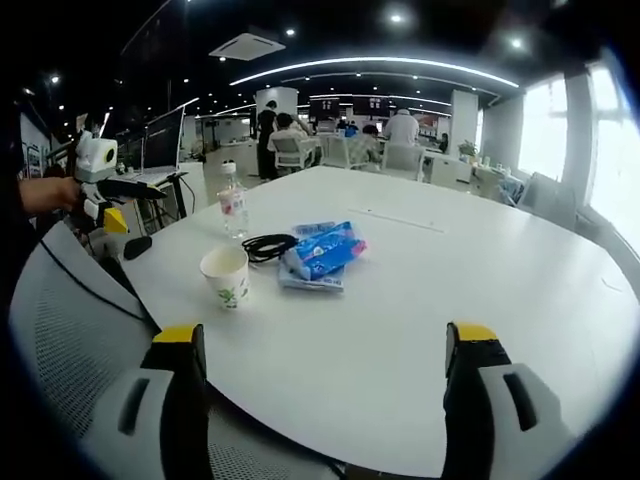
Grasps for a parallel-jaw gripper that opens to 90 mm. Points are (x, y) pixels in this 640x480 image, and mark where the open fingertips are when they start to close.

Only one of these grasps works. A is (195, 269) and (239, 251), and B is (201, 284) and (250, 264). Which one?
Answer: B

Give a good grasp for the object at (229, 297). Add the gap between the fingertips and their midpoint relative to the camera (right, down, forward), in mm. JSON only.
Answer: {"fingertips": [[199, 284], [256, 267]], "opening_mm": 90, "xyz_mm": [-139, 58, 280]}

